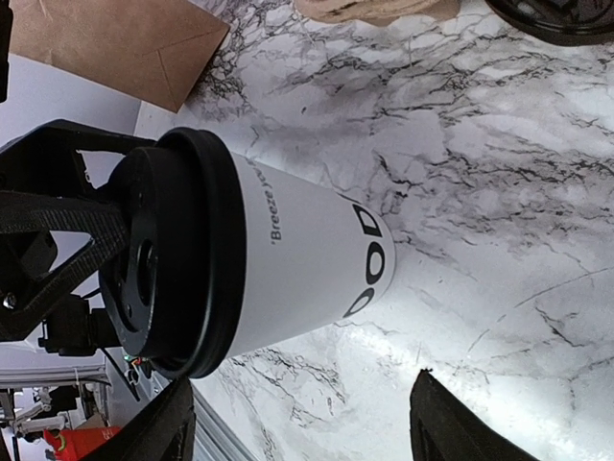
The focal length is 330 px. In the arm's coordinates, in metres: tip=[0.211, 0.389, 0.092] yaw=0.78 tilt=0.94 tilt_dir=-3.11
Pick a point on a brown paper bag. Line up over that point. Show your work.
Brown paper bag: at (146, 48)
Going straight down, the gripper lands at: (418, 345)
Gap right in the image ≈ -0.220 m
Gap up in the image ≈ 0.261 m
Image right, in the arm's axes = (cos(yaw), sin(yaw)) = (cos(0.78), sin(0.78)) = (0.711, 0.703)
Image up, in the arm's axes = (-sin(yaw), cos(yaw)) = (-0.703, 0.711)
Move = gap right · image right + gap up · image up = -0.220 · (0.711, 0.703) + 0.261 · (-0.703, 0.711) = (-0.340, 0.031) m
Goal = tip + move = (0.211, 0.389) + (-0.340, 0.031) = (-0.129, 0.420) m
Length of the move = √((-0.340)² + 0.031²) = 0.341 m
Lined up before moving (within 0.02 m)? 0.341 ≥ 0.02, so no
